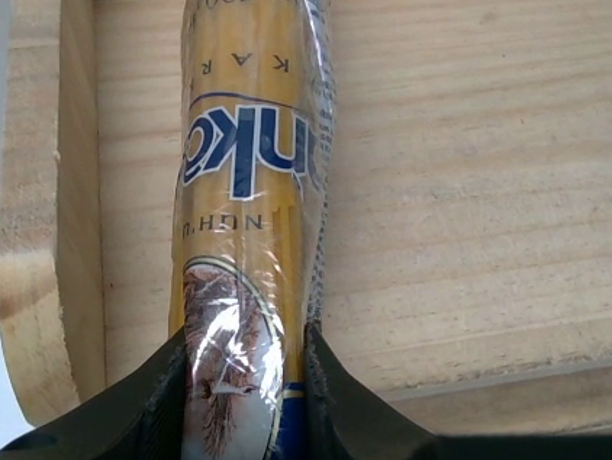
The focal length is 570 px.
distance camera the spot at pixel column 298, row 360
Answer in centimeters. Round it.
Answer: I'd estimate 12 centimeters.
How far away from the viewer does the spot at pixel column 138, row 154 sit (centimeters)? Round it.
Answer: Its depth is about 20 centimeters.
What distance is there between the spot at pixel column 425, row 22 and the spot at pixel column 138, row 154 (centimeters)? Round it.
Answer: Approximately 13 centimeters.
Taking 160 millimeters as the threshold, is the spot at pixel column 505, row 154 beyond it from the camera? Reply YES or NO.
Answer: YES
